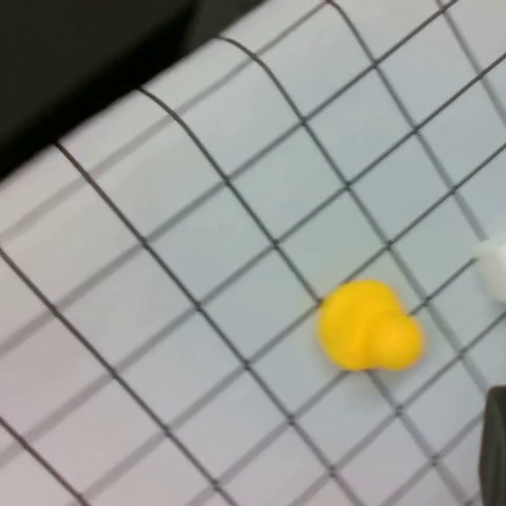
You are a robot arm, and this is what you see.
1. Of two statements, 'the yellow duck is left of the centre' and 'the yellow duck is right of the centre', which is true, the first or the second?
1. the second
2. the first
1
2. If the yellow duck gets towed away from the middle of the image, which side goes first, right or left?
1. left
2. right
2
